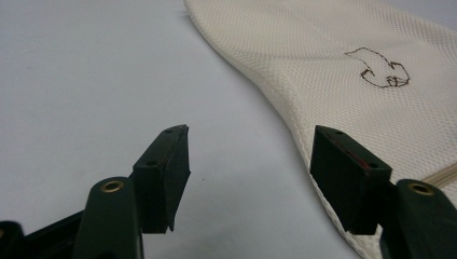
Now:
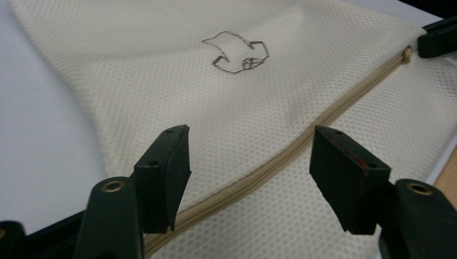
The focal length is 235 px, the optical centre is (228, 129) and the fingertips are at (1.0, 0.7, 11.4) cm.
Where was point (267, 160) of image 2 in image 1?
[438, 170]
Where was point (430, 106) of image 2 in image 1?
out of view
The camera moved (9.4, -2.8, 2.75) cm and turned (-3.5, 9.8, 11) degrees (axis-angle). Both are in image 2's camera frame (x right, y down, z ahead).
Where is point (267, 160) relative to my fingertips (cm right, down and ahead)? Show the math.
Match in image 1: (438, 170)
Lens distortion: small
Corrected for the turn = (438, 170) rotated by (3.5, -9.8, -11) degrees = (376, 119)
Parallax in x = 376 - 267 = 109 px
Pixels from centre = 376 - 228 = 148 px
Depth = (focal length × move right - pixels from centre × move ahead) / parallax = (235 × 9.4 - 148 × 2.75) / 109 = (2209 - 407) / 109 = 1802 / 109 = 16.5 cm
Right of the camera = (x - centre x) × depth / focal length = (267 - 228) × 16.5 / 235 = 2.7 cm
Down from the camera = (y - centre y) × depth / focal length = (160 - 129) × 16.5 / 235 = 2.2 cm
From the fingertips = (right, down, depth) - fingertips = (2.7, 2.2, 16.5) - (1.0, 0.7, 11.4) = (1.7, 1.5, 5.1) cm
If I closed now, would that point be between the fingertips? no
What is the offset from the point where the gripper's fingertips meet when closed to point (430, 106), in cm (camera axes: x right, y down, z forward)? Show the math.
Match in image 1: out of view, so can't triangulate
Estimated depth ≈ 21.6 cm
Right of the camera ≈ 18.8 cm
Down from the camera ≈ -2.2 cm
From the fingertips = (right, down, depth) - fingertips = (18.8, -2.2, 21.6) - (1.0, 0.7, 11.4) = (17.8, -2.9, 10.2) cm
If I closed now, would that point be between the fingertips? no
